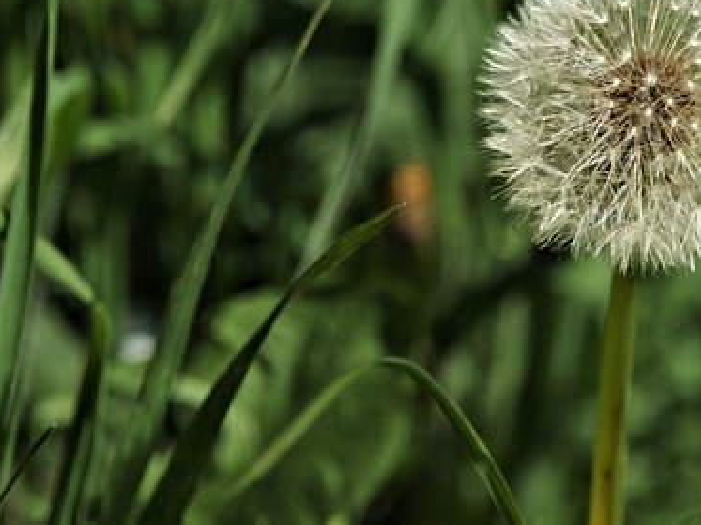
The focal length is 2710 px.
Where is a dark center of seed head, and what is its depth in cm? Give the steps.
Position in the image: (646, 103)
Opposite edges: (599, 96), (690, 111)
Span in the image = sqrt((690 - 599)^2 + (111 - 96)^2) = 92 px
Physical span ≈ 1.2 cm
Distance from the camera = focal length * physical span / span in the image = 2710 * 1.2 / 92 = 35.3 cm
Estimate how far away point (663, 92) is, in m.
0.367
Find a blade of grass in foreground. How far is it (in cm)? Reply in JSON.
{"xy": [195, 280], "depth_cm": 38.8}
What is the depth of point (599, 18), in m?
0.372
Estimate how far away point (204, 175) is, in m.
0.537
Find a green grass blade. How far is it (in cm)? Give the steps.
Position in the image: (296, 430)
Opposite edges: (223, 499), (374, 364)
Span in the image = sqrt((374 - 223)^2 + (499 - 364)^2) = 203 px
Physical span ≈ 3.1 cm
Distance from the camera = focal length * physical span / span in the image = 2710 * 3.1 / 203 = 41.4 cm
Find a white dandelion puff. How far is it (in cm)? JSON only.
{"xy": [644, 107], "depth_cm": 36.3}
